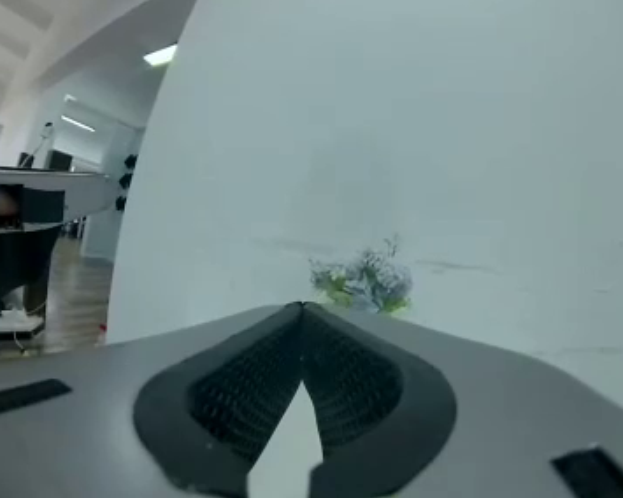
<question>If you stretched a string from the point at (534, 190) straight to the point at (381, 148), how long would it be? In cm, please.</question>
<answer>Roughly 32.4 cm</answer>
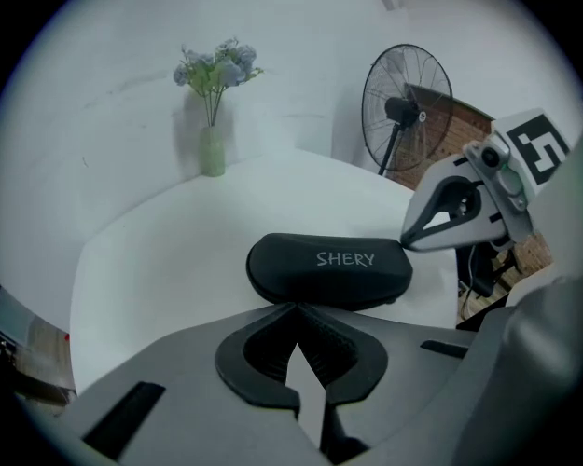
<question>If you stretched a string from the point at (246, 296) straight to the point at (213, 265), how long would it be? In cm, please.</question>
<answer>Roughly 6.3 cm</answer>
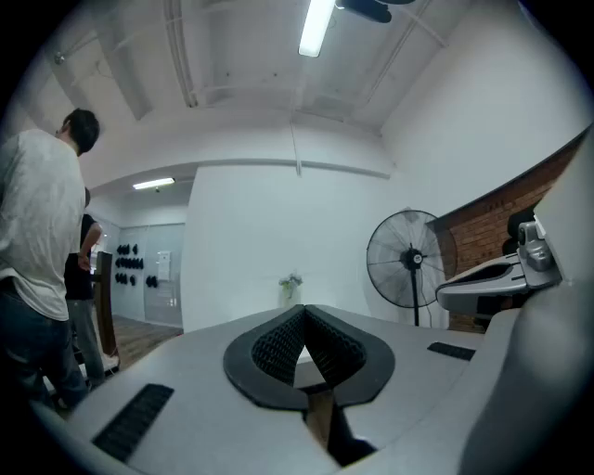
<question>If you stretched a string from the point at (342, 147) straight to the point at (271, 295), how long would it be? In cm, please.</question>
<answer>Roughly 184.6 cm</answer>
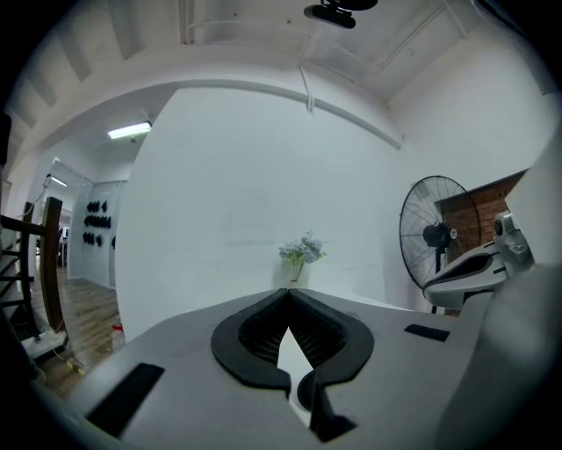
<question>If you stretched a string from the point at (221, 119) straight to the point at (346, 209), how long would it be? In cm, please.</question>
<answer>Roughly 92.8 cm</answer>
